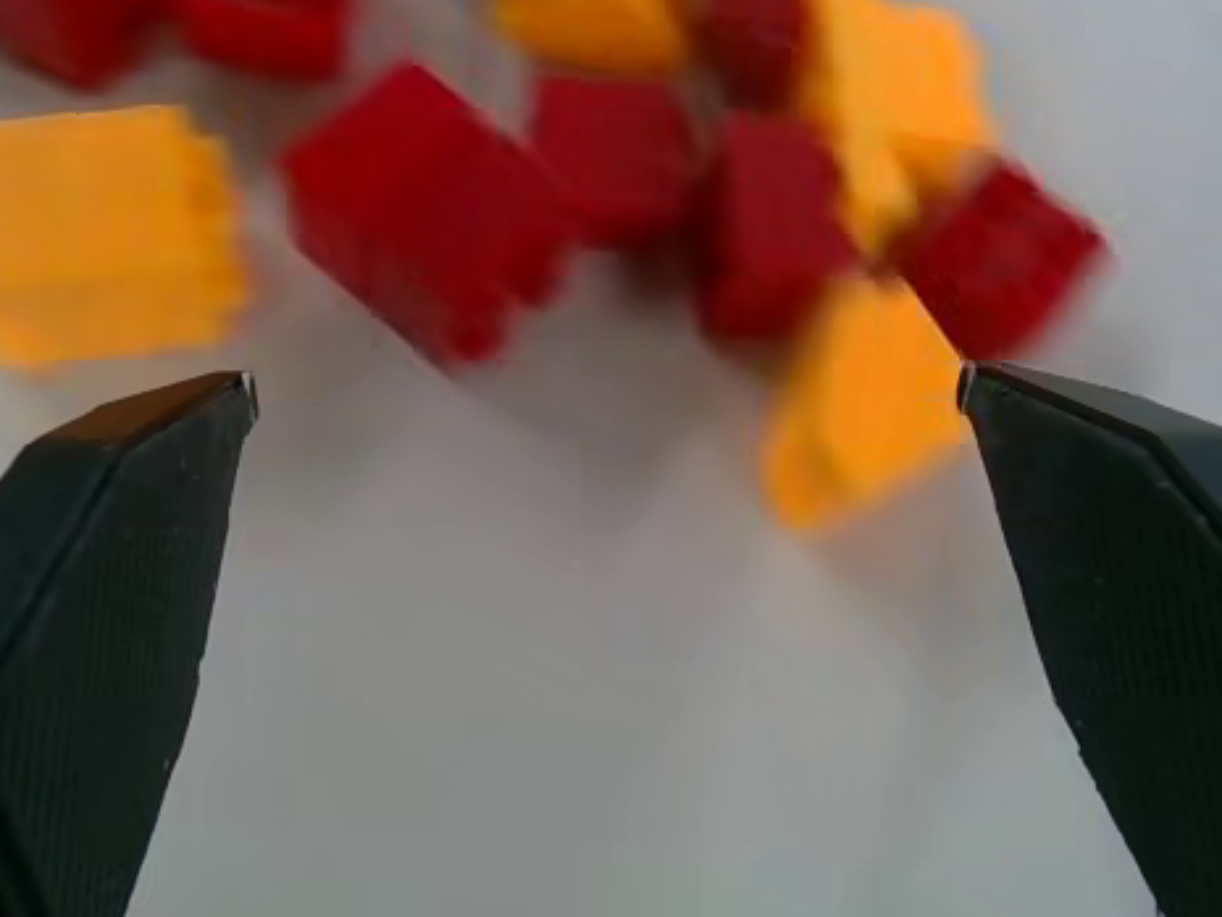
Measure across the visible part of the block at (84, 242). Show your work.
True span: about 3.7 cm
Endpoints: (69, 115), (99, 355)
Span in the image = sqrt((99 - 69)^2 + (355 - 115)^2) = 242 px
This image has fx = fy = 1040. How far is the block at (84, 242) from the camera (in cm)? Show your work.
Depth = focal length * true span / span in the image = 1040 * 3.7 / 242 = 15.9 cm
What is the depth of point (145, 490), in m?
0.077
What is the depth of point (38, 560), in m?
0.064
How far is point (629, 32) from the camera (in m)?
0.207
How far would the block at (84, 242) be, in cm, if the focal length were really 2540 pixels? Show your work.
Depth = focal length * true span / span in the image = 2540 * 3.7 / 242 = 38.8 cm
